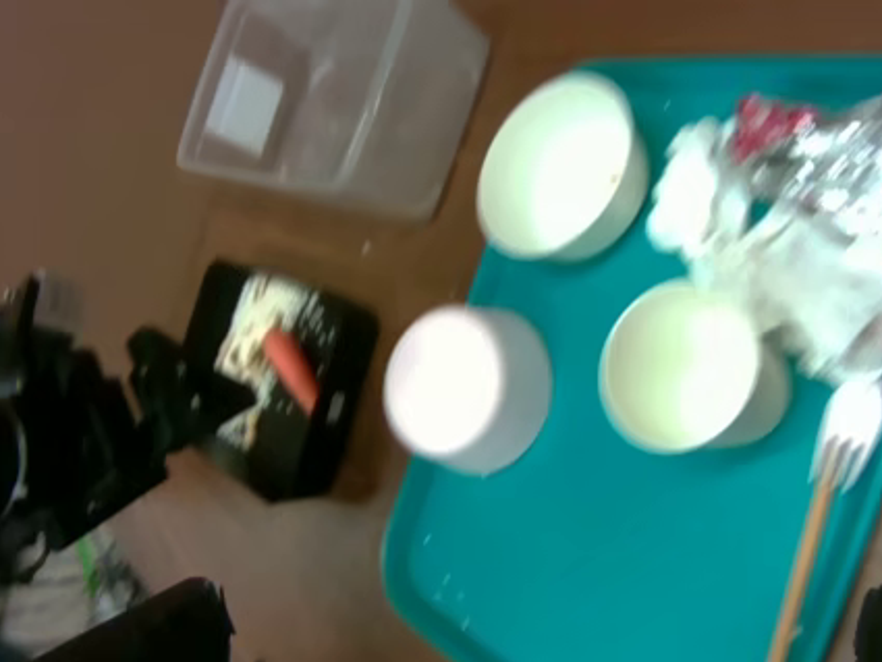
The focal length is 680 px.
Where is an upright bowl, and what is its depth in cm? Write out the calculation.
Position in the image: (559, 169)
Endpoints: (558, 260), (569, 74)
Size in pixels = sqrt((569 - 558)^2 + (260 - 74)^2) = 186 px
Actual size ≈ 11.9 cm
Distance from the camera = focal length * actual size / size in pixels = 680 * 11.9 / 186 = 43.5 cm
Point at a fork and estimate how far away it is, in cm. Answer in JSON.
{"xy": [812, 544], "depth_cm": 32.9}
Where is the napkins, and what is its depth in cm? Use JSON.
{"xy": [702, 198], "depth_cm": 38.1}
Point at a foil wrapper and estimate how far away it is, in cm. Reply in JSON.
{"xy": [880, 135], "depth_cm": 30.9}
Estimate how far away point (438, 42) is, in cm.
50.7
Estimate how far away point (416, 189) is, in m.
0.536
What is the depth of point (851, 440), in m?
0.319
